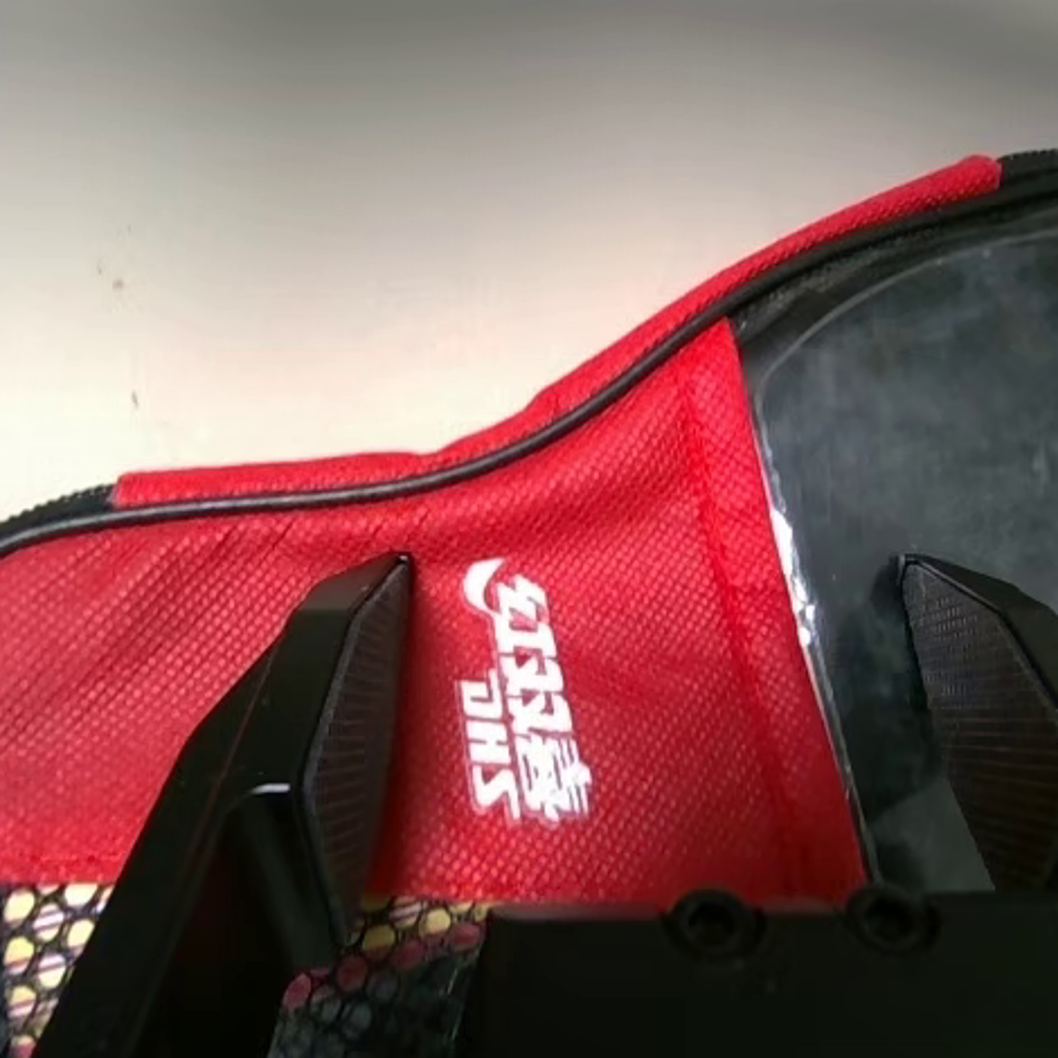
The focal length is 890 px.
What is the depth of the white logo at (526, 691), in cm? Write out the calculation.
True size: about 1.3 cm
Endpoints: (459, 700), (564, 687)
Apparent size = sqrt((564 - 459)^2 + (700 - 687)^2) = 106 px
Distance from the camera = focal length * true size / apparent size = 890 * 1.3 / 106 = 10.9 cm
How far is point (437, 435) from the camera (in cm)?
13.5
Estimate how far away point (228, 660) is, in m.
0.11
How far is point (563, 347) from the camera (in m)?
0.14
